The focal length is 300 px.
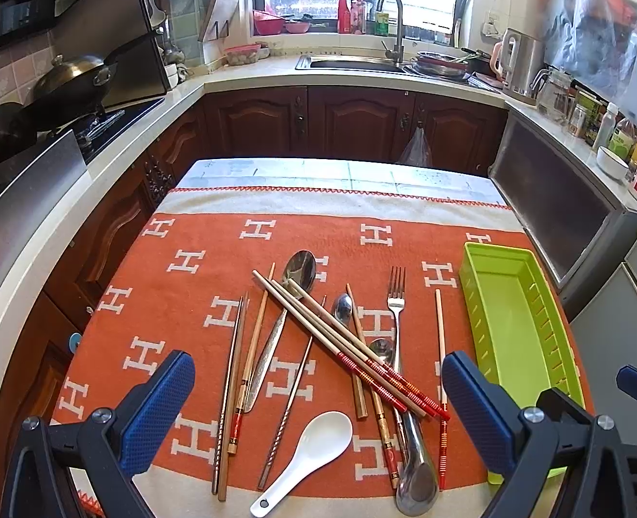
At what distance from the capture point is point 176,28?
78.2 centimetres

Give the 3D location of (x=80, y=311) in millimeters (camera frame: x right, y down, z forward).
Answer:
(-404, 88, 382)

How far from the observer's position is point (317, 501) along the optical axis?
19.7cm

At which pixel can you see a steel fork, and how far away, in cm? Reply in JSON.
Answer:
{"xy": [395, 291], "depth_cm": 36.2}

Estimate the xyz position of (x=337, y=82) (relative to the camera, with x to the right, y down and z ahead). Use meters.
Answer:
(0.062, -0.580, 0.856)

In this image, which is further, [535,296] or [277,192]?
[277,192]

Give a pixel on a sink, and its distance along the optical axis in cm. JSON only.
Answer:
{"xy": [350, 63], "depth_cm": 105.7}

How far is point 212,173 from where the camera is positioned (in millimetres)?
573

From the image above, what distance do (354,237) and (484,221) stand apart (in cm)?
25.0

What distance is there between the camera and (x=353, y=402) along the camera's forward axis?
0.268 m

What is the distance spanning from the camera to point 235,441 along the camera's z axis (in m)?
0.230

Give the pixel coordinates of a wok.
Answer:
(70, 80)

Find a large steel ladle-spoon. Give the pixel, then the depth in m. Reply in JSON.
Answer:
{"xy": [416, 479], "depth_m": 0.190}

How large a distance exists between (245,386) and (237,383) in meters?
0.014

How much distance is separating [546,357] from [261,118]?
1020 millimetres

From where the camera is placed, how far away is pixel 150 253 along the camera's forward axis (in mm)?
405

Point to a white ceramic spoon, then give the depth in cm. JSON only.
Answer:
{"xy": [307, 452], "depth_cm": 22.5}

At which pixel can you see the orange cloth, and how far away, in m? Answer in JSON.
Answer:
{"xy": [192, 298], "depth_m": 0.352}

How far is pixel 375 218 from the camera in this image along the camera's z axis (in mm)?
462

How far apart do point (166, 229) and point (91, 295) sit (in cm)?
19.5

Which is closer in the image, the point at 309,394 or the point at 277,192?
the point at 309,394

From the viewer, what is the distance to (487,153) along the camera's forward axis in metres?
1.018

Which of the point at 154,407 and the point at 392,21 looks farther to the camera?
the point at 392,21
